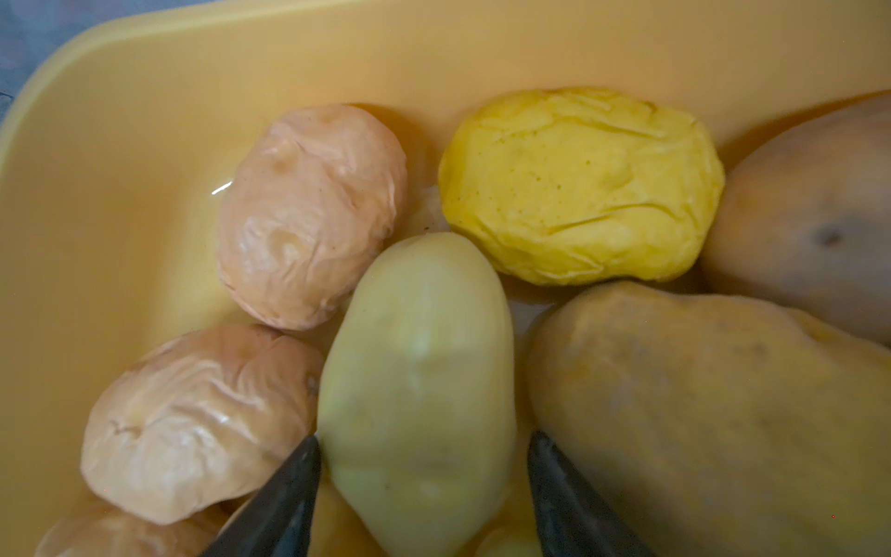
<question>If this photo were printed and then turned round through a full circle, which side would the yellow rectangular plastic tray near (96, 193) be on, left or right?
[A] left [B] right</question>
<answer>[A] left</answer>
<question>If the image were cropped to keep only x >= width / 2, would the part of the yellow rectangular plastic tray near (96, 193) be cut out?
[A] no [B] yes</question>
<answer>[B] yes</answer>
